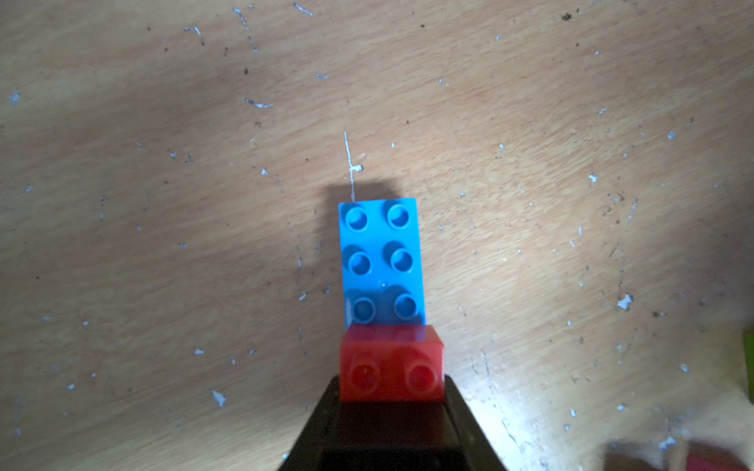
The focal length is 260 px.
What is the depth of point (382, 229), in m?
0.10
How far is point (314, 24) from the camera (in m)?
0.12
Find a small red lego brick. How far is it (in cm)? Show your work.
Location: (391, 357)
Edge pixels: (340, 362), (443, 362)
Apparent size = 443 - 340 = 103 px
Physical size ≈ 3.2 cm
Depth = focal length * physical size / apparent size = 260 * 3.2 / 103 = 8.1 cm
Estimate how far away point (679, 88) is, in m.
0.13
